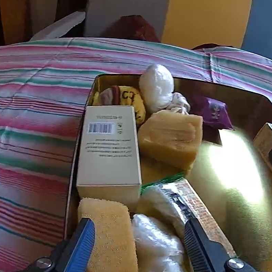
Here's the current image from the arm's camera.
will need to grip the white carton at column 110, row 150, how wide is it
0.05m

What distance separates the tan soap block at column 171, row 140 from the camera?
0.21m

